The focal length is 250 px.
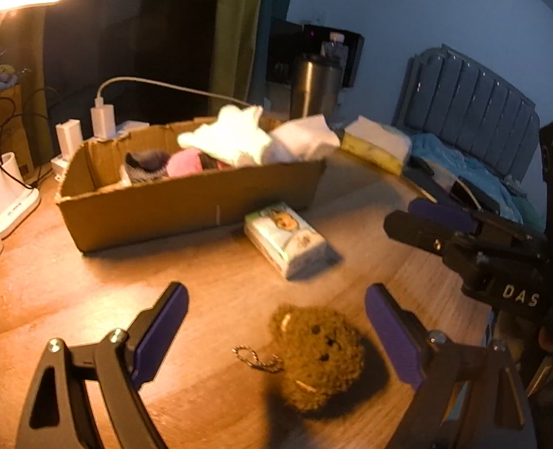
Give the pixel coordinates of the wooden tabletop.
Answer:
(77, 302)

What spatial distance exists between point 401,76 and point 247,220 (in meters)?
2.09

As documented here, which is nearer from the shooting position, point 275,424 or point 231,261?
point 275,424

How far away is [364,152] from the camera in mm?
405

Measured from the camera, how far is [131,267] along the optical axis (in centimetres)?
18.3

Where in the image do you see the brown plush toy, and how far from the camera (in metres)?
(316, 358), 0.123 metres

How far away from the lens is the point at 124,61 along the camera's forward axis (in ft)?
1.67

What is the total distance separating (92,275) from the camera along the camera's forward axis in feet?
0.55

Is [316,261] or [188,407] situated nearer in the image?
[188,407]

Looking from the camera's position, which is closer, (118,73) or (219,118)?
(219,118)

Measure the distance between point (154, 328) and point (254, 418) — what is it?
9.4 cm

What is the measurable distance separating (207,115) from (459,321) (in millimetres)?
1060

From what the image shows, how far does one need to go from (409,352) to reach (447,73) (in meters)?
2.22

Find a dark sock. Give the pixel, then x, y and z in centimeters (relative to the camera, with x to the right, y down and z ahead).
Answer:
[144,164], at (-12.2, -5.5, 19.7)

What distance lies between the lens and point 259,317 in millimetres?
171

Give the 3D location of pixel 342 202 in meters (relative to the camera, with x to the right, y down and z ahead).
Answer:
(0.083, -0.027, 0.300)

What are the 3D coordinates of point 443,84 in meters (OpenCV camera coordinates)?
(1.362, -1.125, 1.387)

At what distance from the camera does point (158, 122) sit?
0.77 m

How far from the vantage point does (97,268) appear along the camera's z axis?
0.569ft

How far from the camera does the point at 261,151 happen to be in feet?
0.65
